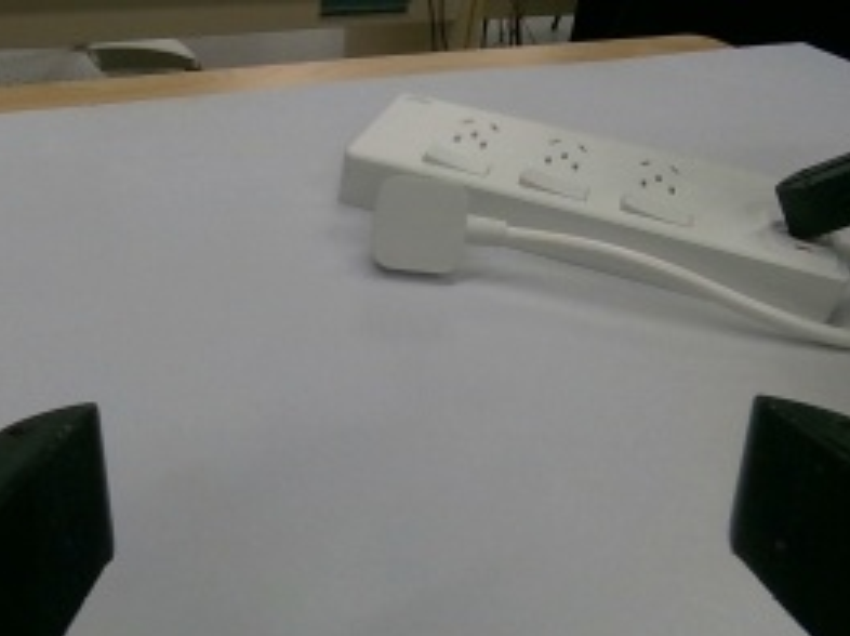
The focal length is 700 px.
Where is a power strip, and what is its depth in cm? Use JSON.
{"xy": [556, 180], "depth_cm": 31.0}
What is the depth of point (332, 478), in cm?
20.8
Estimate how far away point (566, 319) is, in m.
0.278
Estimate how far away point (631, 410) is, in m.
0.241
